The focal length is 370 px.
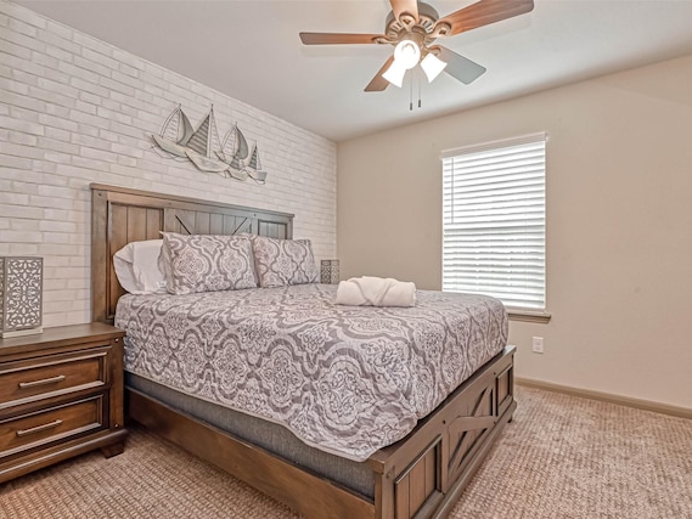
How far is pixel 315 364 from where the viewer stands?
50.4 inches

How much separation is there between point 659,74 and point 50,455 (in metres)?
4.51

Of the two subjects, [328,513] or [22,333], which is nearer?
[328,513]

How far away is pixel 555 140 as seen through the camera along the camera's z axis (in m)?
3.15

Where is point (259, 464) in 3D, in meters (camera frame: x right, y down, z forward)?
(-0.36, 0.84, 1.50)

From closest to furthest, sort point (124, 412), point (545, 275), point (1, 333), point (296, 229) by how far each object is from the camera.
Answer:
point (1, 333) < point (124, 412) < point (545, 275) < point (296, 229)

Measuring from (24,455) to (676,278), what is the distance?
161 inches

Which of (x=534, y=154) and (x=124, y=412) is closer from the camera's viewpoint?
(x=124, y=412)

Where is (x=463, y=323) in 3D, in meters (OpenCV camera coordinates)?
(0.56, 0.30, 1.75)

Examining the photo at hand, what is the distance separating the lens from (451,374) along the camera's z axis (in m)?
1.56

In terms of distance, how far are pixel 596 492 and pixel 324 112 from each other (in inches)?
138

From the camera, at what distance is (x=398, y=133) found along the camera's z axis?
4.08 metres

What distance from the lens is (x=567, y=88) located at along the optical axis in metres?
3.10

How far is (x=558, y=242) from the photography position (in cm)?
314

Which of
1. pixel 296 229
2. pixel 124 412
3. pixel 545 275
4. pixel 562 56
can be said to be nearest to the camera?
pixel 124 412

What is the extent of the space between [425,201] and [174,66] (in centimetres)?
256

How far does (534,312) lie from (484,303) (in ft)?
4.41

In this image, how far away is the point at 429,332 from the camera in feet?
4.67

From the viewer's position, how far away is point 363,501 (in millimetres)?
1200

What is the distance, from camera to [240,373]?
1.53 metres

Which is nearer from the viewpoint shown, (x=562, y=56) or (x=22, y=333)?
(x=22, y=333)

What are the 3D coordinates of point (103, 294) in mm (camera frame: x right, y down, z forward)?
(-1625, 236, 2424)

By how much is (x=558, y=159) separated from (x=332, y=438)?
3017 mm
